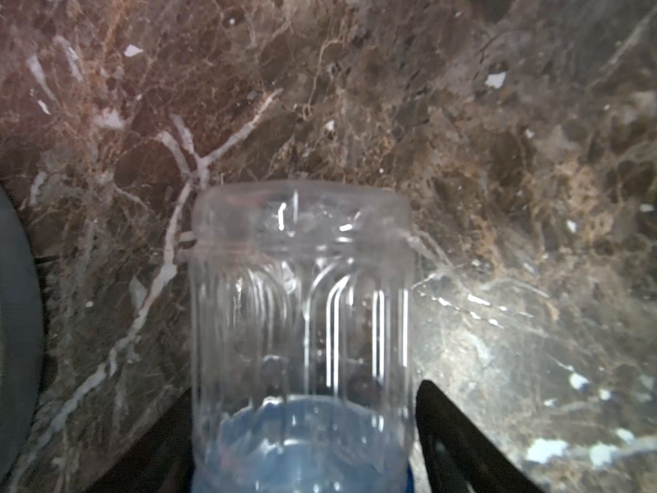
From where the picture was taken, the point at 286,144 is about twelve centimetres away.
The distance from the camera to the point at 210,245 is twelve centimetres.
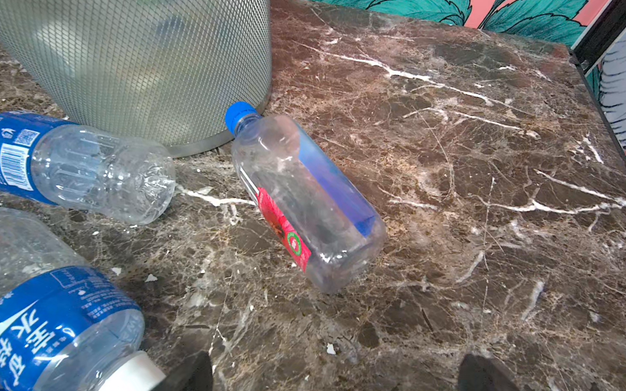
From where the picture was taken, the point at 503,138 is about thirty-three centimetres away.
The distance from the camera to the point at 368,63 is forty centimetres.
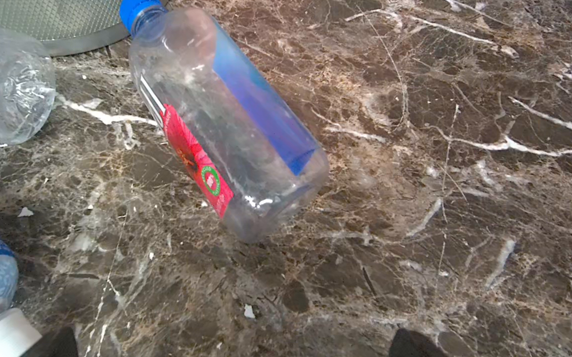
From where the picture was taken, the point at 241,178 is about seventeen centimetres away.
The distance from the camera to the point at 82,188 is twenty centimetres.
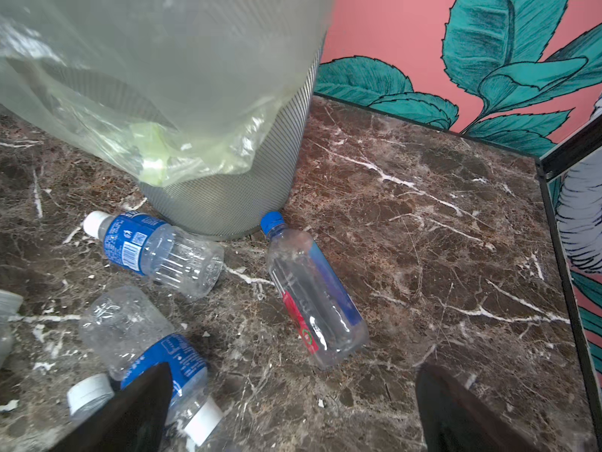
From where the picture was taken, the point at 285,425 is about twenty-six centimetres away.
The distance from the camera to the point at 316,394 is twenty-eight centimetres.
